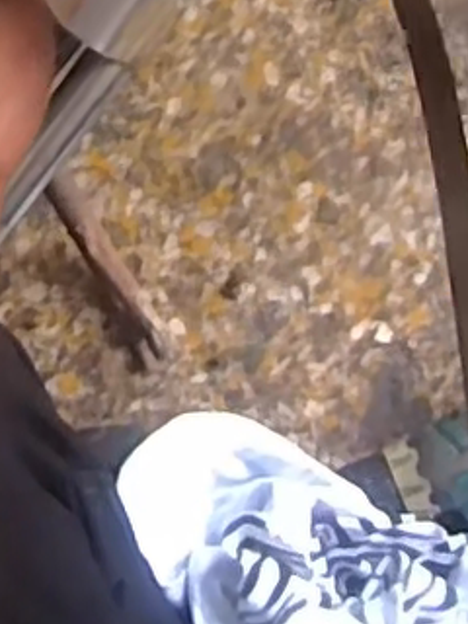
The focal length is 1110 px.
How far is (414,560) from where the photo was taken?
0.644 metres

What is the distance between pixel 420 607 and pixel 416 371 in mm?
132

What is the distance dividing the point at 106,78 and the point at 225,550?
11.27 inches

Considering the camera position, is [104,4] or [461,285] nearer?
[461,285]

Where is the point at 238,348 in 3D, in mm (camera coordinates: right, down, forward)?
(3, 21, 684)

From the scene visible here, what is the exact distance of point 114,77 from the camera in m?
0.453

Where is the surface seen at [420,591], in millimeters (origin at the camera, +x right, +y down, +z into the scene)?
(99, 148, 633)

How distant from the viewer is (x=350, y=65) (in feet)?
2.197

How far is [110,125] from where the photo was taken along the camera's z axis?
67.5cm

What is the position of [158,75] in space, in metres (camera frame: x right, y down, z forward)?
(-0.046, -0.146, 0.672)

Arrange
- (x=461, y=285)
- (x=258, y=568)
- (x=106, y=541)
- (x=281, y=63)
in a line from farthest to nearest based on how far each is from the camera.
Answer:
(x=281, y=63) → (x=258, y=568) → (x=106, y=541) → (x=461, y=285)

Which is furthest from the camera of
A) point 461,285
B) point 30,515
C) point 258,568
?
point 258,568

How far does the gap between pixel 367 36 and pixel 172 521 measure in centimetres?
31.5

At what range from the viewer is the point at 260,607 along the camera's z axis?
612 millimetres

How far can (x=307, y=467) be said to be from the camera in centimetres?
66.0

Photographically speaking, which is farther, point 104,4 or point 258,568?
point 258,568

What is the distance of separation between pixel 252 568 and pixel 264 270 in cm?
17.4

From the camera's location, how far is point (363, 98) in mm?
671

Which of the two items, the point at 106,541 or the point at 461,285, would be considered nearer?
the point at 461,285

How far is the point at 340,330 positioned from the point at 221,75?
0.565ft

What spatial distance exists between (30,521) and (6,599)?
2.6 cm

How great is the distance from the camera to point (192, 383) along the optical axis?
26.85 inches

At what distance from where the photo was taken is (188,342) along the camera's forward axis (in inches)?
26.81
